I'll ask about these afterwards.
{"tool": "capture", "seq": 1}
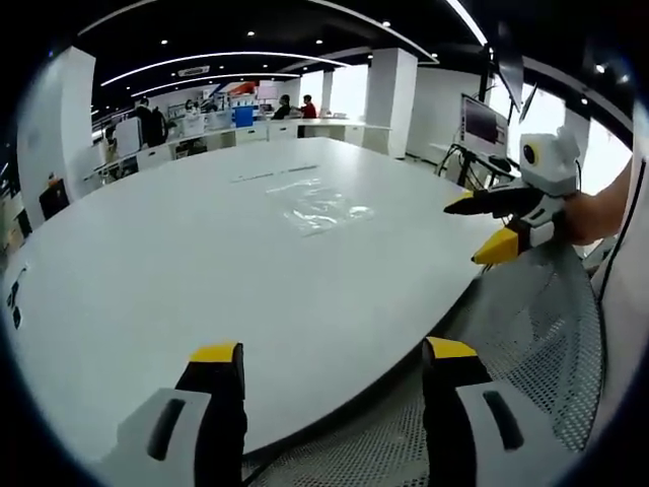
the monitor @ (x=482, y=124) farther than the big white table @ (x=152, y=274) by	40.8 cm.
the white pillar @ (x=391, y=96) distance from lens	336.3 cm.
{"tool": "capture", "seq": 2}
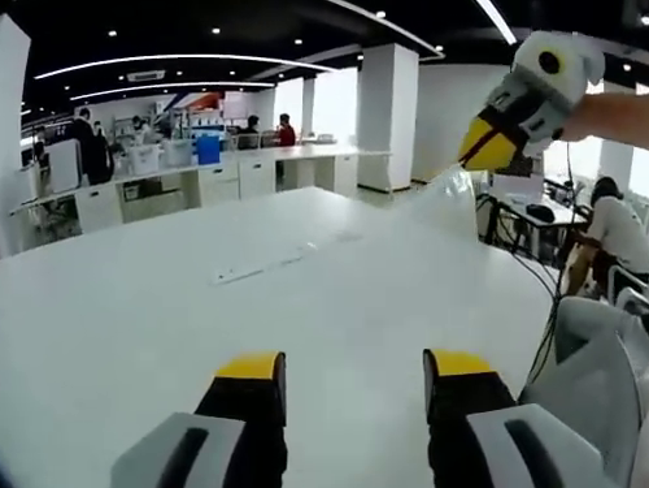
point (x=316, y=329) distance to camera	45.8 cm.
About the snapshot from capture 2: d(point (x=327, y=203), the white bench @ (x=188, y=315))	79.4 cm.
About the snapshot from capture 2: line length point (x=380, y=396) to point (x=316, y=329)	16.7 cm.
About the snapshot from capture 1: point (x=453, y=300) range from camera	25.5 cm.
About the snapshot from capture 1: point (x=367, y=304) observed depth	24.7 cm.
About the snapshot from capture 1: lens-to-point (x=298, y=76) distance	555.3 cm.
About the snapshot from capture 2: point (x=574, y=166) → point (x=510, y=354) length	432.4 cm.
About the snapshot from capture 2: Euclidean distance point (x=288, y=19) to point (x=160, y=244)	401.4 cm.
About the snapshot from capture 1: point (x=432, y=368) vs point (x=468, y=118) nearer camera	Point (x=432, y=368).
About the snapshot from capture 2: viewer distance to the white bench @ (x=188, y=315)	46.7 cm.
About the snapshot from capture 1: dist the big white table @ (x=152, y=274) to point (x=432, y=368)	35.8 cm.
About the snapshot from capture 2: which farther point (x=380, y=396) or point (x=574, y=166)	Point (x=574, y=166).
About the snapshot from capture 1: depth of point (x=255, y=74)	515.0 cm.
